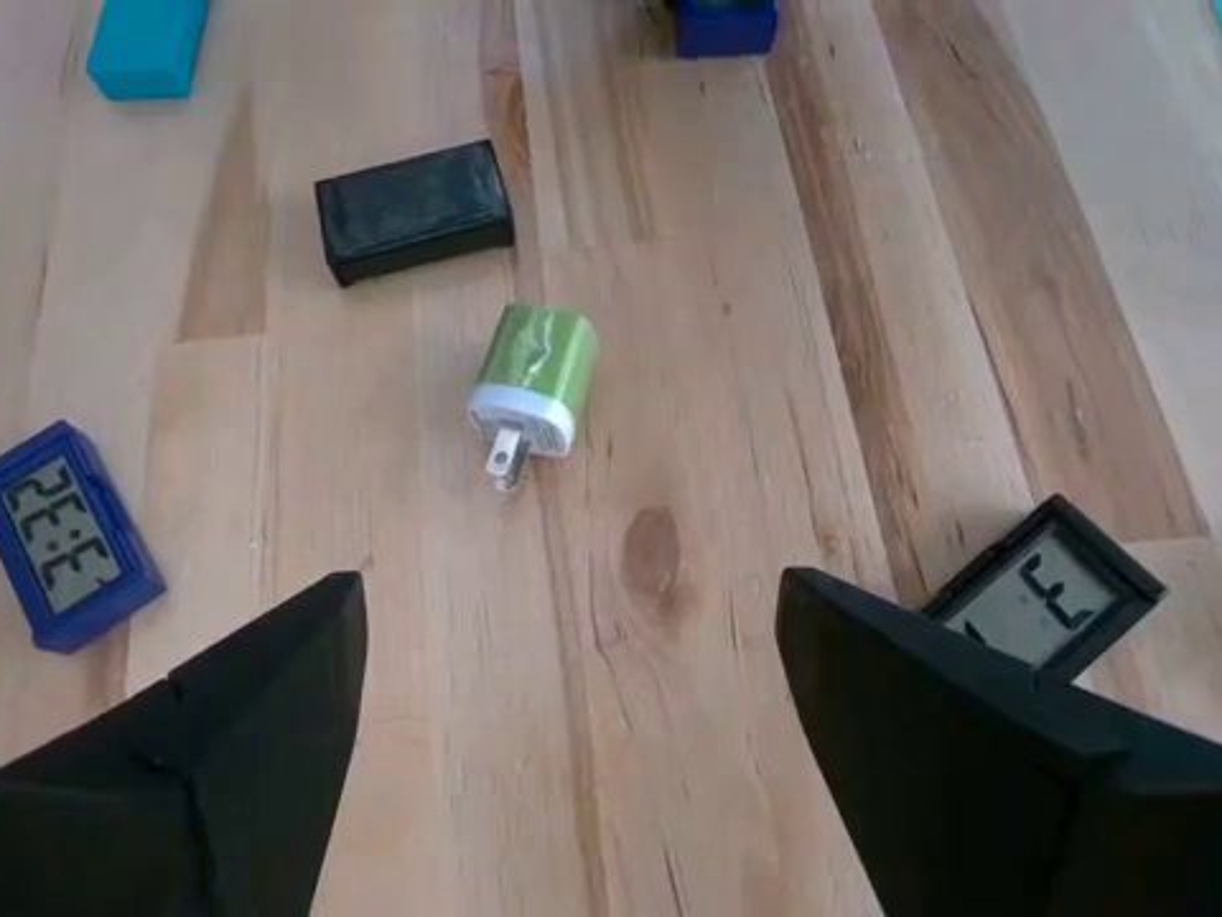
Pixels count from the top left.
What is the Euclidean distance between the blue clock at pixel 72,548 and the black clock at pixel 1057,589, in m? 0.274m
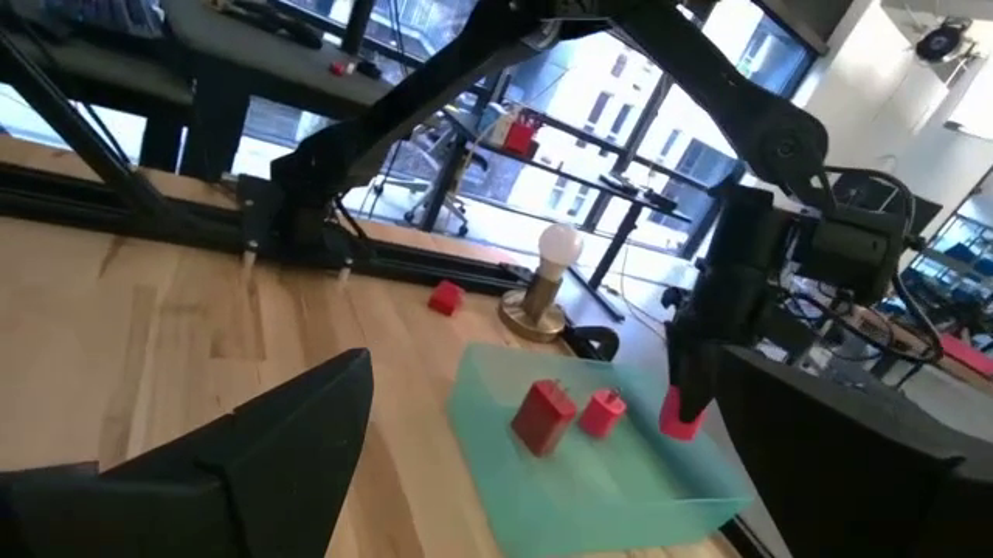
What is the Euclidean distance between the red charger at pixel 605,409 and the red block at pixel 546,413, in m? 0.096m
